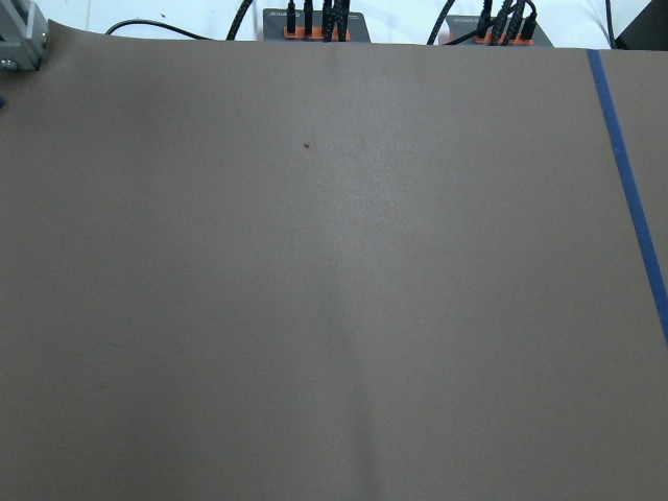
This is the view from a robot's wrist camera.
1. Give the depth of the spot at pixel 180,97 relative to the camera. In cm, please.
The spot at pixel 180,97 sits about 30 centimetres away.
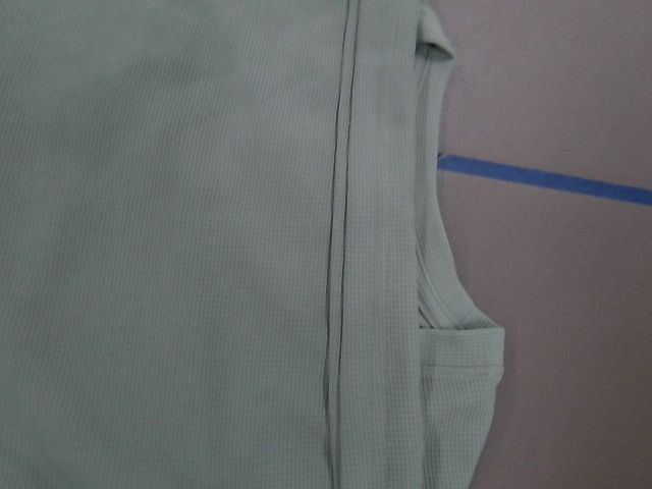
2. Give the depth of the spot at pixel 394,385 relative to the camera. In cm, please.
The spot at pixel 394,385 sits about 22 centimetres away.
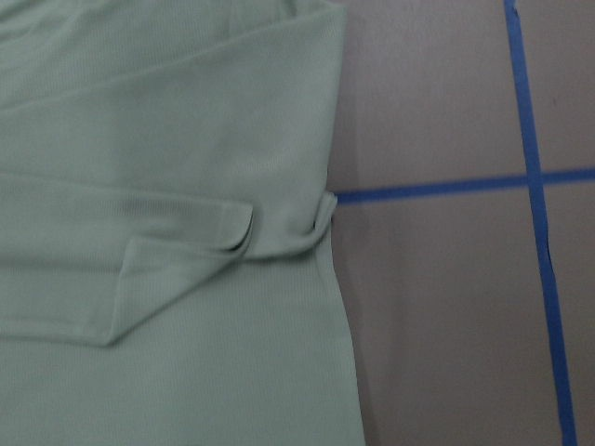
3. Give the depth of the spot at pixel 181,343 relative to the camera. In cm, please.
The spot at pixel 181,343 sits about 31 centimetres away.
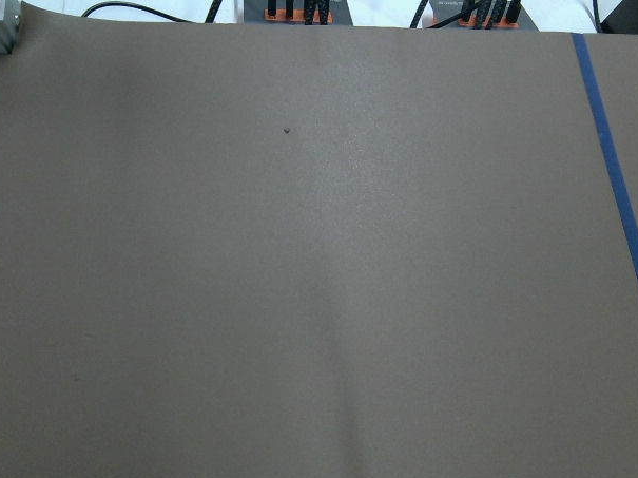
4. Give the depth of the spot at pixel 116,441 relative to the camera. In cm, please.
The spot at pixel 116,441 sits about 23 centimetres away.
